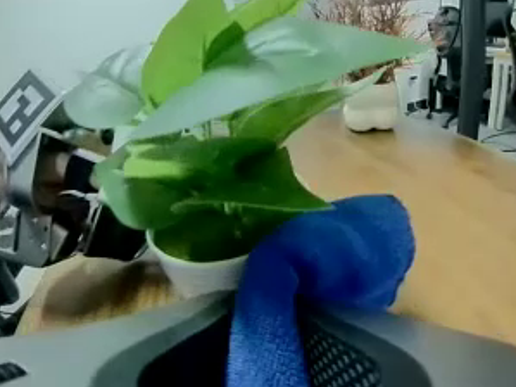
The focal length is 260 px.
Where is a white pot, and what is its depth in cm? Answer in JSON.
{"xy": [370, 109], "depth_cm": 40.9}
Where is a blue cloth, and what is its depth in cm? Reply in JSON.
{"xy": [351, 253], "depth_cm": 10.6}
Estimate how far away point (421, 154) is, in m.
0.338
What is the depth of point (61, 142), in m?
0.167
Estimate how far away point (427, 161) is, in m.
0.319
